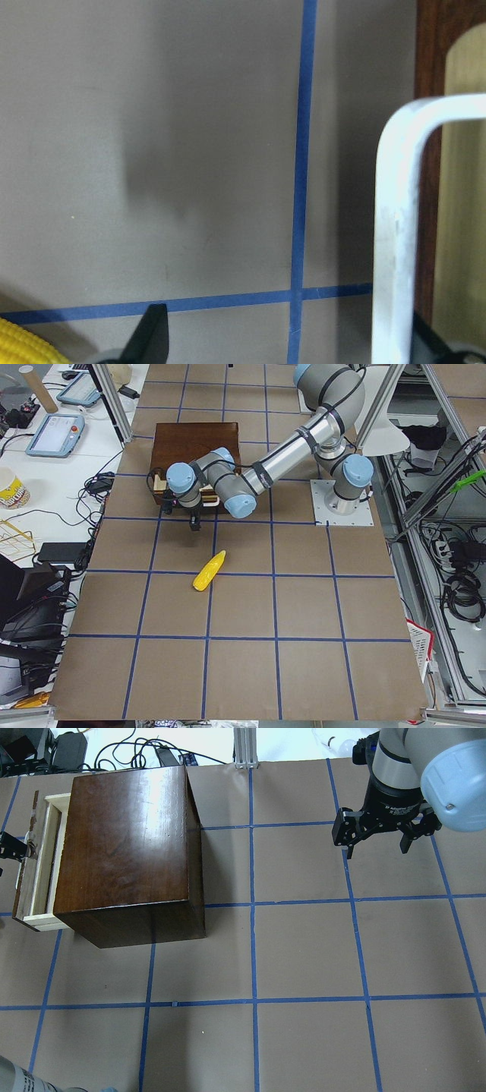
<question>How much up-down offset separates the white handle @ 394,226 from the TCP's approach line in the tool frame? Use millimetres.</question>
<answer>up 42 mm</answer>
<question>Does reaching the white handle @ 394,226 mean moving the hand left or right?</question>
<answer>right</answer>
